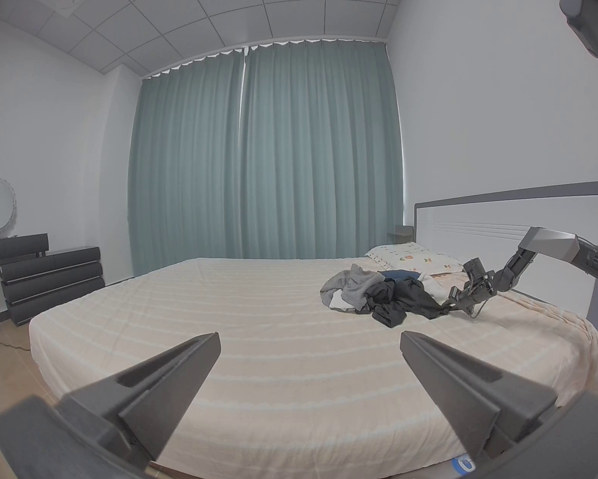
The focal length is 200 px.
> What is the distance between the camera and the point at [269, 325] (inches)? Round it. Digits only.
24
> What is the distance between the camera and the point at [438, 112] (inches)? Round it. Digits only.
43
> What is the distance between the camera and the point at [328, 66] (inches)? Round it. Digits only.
69
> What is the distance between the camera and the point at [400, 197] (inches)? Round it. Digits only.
74
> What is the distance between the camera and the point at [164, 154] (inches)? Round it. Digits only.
80
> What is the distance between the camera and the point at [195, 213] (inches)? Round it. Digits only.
81
